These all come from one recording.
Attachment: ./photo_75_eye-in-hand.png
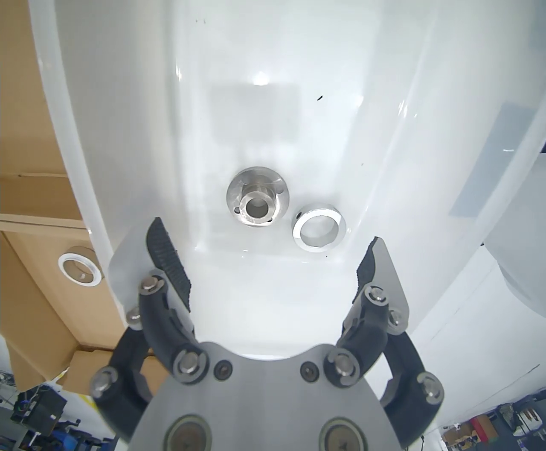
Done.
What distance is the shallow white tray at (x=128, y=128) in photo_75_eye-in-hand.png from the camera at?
15.1 cm

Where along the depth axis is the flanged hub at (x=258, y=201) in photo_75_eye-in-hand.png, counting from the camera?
17.0 cm

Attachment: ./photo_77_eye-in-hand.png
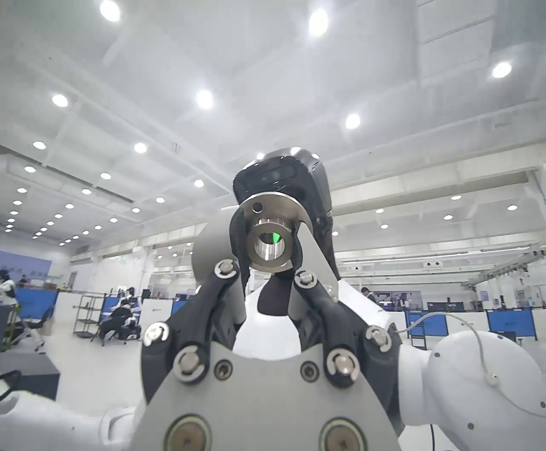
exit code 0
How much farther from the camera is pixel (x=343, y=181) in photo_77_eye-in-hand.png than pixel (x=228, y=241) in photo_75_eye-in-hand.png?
548.4 cm

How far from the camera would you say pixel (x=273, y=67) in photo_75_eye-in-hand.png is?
13.7 cm

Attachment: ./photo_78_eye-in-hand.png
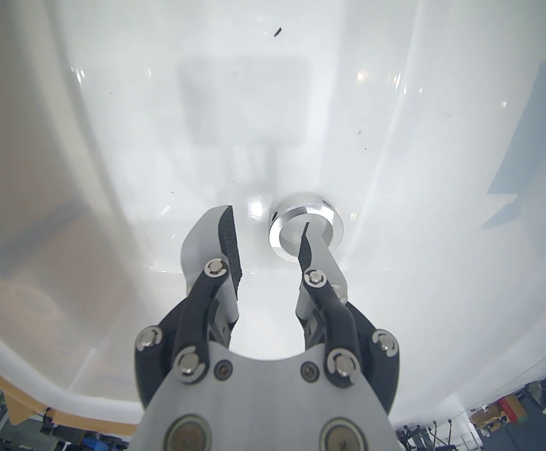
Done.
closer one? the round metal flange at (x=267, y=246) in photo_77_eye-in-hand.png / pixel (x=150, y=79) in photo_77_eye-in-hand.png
The round metal flange at (x=267, y=246) in photo_77_eye-in-hand.png

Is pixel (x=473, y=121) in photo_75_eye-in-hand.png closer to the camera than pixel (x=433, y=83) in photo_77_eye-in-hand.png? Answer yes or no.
Yes

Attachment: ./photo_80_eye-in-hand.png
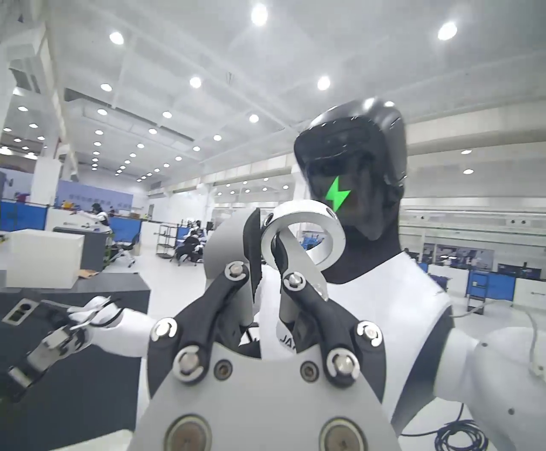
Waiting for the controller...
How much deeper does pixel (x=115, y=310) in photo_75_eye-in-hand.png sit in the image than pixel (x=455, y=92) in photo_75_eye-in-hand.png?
13.2 cm

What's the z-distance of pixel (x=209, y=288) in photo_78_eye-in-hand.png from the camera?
7.8 cm

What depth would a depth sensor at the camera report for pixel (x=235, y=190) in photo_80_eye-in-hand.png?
786.1 cm

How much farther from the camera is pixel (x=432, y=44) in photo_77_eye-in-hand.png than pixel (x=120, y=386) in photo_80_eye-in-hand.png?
208.8 cm

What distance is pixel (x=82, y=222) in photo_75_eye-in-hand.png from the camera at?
12.5 cm

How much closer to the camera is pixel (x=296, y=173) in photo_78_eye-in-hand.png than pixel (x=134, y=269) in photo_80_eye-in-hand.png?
397.6 cm

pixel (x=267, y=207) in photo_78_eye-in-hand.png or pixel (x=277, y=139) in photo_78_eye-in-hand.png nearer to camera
Pixel (x=277, y=139) in photo_78_eye-in-hand.png

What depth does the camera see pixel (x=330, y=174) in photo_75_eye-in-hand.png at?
17.8 cm

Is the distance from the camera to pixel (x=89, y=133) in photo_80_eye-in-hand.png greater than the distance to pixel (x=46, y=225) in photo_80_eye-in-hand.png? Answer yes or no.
Yes

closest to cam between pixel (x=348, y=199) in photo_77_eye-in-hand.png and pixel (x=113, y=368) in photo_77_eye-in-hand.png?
Pixel (x=113, y=368) in photo_77_eye-in-hand.png

